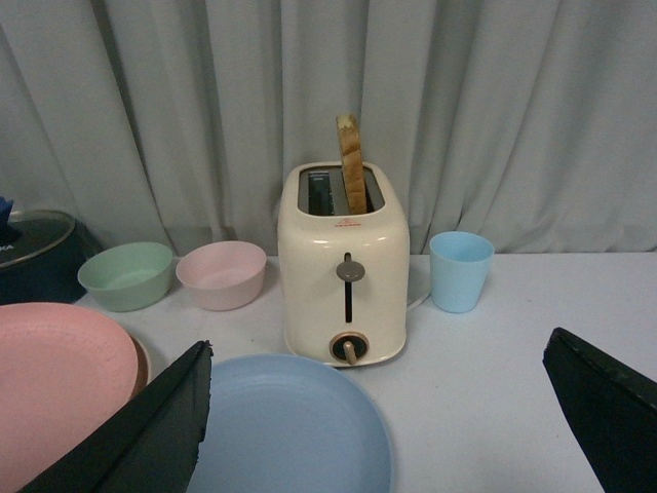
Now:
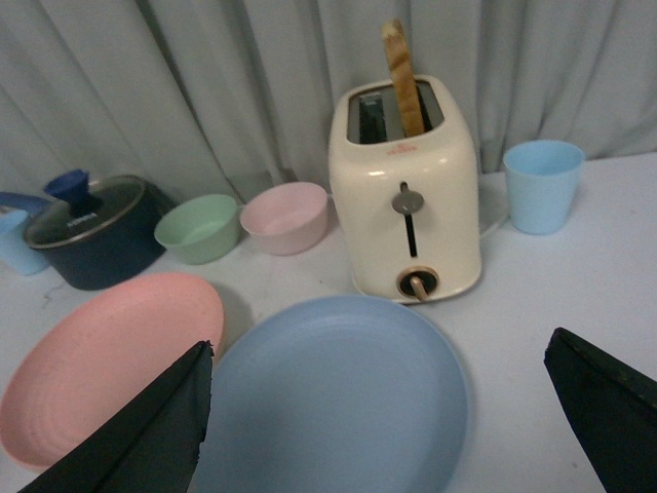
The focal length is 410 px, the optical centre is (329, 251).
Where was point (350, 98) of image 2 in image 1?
[301, 171]
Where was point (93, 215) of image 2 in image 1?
[9, 246]
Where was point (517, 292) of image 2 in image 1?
[436, 363]
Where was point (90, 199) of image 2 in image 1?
[8, 230]
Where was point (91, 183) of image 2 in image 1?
[13, 213]
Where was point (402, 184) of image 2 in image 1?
[346, 254]
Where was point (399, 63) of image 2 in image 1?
[351, 150]
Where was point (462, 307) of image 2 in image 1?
[387, 374]
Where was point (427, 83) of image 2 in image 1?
[370, 170]
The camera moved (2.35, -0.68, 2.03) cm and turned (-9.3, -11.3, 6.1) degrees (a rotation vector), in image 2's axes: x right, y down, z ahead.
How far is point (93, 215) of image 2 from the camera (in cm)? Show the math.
Same point in image 1: (9, 246)
Lens distortion: small
With the camera's turn undone = (9, 246) rotated by (9.3, 11.3, -6.1) degrees = (119, 210)
Shift in x = 119 - 93 = 26 px
Pixels from centre = 119 - 329 = -210 px
Depth = (focal length * move right - pixels from centre * move ahead) / shift = (410 * 2.35 - (-210) * 2.03) / 26 = (963.5 - (-426.3)) / 26 = 1389.8 / 26 = 53.5 cm
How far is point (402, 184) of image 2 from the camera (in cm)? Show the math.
Same point in image 1: (346, 254)
Lens distortion: small
With the camera's turn undone = (346, 254) rotated by (9.3, 11.3, -6.1) degrees = (426, 180)
Shift in x = 426 - 402 = 24 px
Pixels from centre = 426 - 329 = 97 px
Depth = (focal length * move right - pixels from centre * move ahead) / shift = (410 * 2.35 - 97 * 2.03) / 24 = (963.5 - 196.91) / 24 = 766.59 / 24 = 31.9 cm
